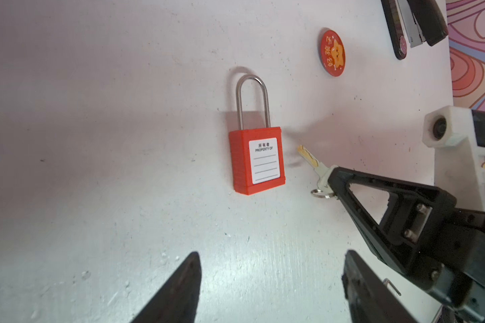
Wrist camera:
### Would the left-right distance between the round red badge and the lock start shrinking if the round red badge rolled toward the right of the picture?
No.

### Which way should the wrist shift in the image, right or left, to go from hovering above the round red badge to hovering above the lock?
Left.

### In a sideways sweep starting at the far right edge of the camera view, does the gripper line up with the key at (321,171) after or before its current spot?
Before.

